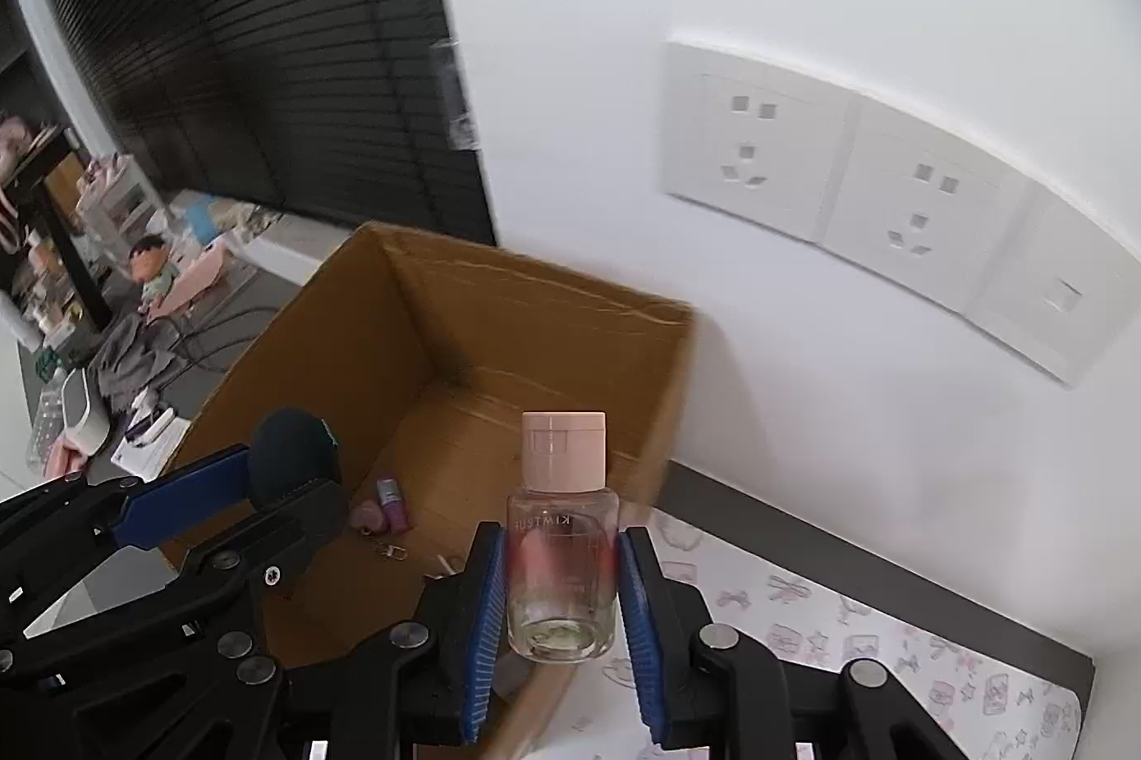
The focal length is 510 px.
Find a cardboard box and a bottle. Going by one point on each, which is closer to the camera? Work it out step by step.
Cardboard box: pixel (419, 341), depth ≈ 48.0 cm
Bottle: pixel (561, 512), depth ≈ 11.0 cm
Comparison: 11.0 < 48.0
Closer to the camera: bottle
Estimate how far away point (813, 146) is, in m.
0.172
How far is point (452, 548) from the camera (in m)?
0.428
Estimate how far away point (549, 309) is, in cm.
35.7
